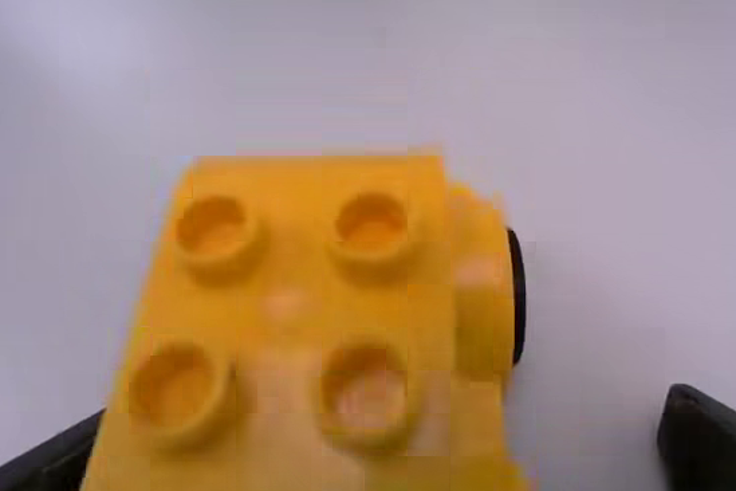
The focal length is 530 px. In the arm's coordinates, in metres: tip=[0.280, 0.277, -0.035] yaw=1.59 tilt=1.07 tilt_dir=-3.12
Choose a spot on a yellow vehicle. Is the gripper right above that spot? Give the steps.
Yellow vehicle: pixel (325, 344)
Spot straight below the gripper: (413, 419)
Gap right in the picture: about -0.009 m
Gap up in the picture: about -0.004 m
Picture right, in the arm's axes = (cos(yaw), sin(yaw)) = (cos(1.59), sin(1.59)) = (-0.019, 1.000)
Picture up, in the arm's axes = (-sin(yaw), cos(yaw)) = (-1.000, -0.019)
Move = gap right * picture right + gap up * picture up = -0.009 * (-0.019, 1.000) + (-0.004) * (-1.000, -0.019) = (0.004, -0.009) m
New position = tip + move = (0.280, 0.277) + (0.004, -0.009) = (0.284, 0.268) m
Length of the move = sqrt(0.004^2 + (-0.009)^2) = 0.010 m
Lined up (within 0.02 m)? 0.010 < 0.02, so yes
